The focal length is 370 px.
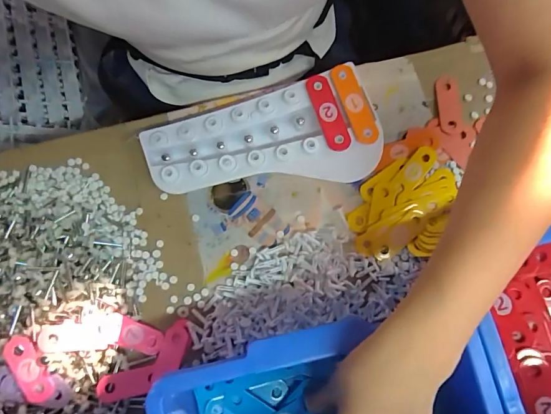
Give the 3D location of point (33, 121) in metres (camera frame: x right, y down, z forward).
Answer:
(-0.425, -0.149, 0.643)

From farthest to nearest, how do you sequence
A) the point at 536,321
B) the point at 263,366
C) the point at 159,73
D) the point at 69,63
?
the point at 69,63
the point at 159,73
the point at 536,321
the point at 263,366

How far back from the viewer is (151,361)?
350 millimetres

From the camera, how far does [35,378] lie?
1.064 ft

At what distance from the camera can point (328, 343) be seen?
0.876 ft

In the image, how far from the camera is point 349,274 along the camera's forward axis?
1.174 ft

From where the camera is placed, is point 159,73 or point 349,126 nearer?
point 349,126

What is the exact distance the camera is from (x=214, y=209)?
1.245 feet

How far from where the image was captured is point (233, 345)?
13.46 inches

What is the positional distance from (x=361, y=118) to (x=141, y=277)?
0.886ft

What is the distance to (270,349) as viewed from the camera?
0.268 m

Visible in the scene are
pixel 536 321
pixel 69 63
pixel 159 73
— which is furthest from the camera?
pixel 69 63

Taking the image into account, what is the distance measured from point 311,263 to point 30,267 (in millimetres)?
267

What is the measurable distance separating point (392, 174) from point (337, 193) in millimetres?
60

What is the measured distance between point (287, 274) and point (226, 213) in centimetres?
8.8

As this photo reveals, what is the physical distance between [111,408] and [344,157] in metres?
0.321

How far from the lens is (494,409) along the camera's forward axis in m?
0.257

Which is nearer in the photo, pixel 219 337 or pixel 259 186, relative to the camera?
pixel 219 337

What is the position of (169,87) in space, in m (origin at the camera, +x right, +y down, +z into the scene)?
(-0.128, -0.145, 0.445)

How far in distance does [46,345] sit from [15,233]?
117mm

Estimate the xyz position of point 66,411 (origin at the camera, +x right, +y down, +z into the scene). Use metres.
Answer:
(-0.188, 0.183, 0.329)

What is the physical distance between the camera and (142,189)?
0.386 m

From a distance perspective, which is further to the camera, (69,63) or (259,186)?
(69,63)
